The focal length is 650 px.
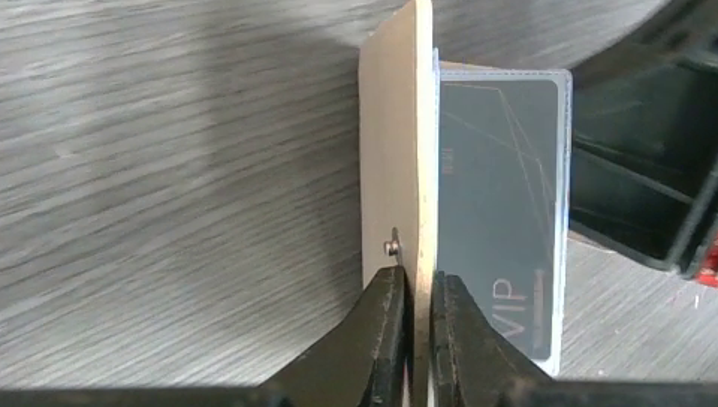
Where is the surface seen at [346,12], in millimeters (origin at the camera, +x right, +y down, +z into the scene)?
(-3, -58, 196)

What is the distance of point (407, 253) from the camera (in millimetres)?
131

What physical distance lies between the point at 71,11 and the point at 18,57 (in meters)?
0.01

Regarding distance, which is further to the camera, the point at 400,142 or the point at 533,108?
the point at 533,108

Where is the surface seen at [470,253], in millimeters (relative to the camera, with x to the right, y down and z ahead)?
(30, 13, 167)

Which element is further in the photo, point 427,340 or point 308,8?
point 308,8

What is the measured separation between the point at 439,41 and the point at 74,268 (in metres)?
0.13

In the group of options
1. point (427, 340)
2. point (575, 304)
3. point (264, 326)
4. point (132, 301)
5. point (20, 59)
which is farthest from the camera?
point (575, 304)

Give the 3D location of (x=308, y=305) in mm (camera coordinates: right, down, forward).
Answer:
(-15, 32, 208)

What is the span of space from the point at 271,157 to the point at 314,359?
0.11m

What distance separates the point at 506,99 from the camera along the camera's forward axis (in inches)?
6.49

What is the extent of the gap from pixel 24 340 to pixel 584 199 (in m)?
0.15

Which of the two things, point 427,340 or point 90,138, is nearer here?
point 427,340

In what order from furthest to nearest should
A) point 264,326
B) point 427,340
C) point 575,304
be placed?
point 575,304
point 264,326
point 427,340

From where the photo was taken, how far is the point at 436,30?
0.22m

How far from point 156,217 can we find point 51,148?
1.18 inches

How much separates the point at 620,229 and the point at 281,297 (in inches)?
4.15

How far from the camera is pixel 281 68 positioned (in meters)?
0.19

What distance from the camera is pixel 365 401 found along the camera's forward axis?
76mm

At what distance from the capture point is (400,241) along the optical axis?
0.453 feet

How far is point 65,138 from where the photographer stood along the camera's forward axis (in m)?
0.16

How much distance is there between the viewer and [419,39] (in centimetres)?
11.7

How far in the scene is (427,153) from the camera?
0.12 metres
